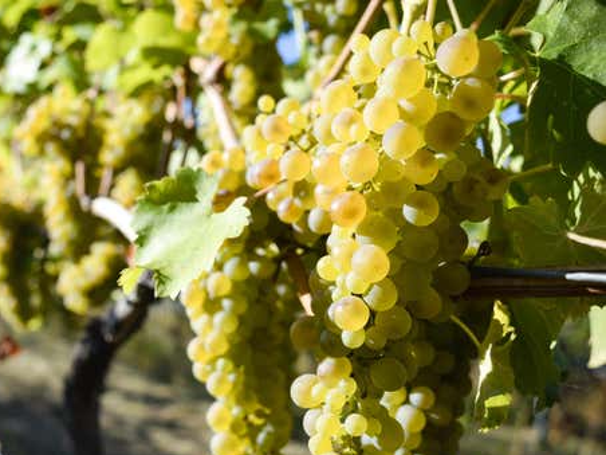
grip width for the green leaf at [183, 228] (mm) ... 57
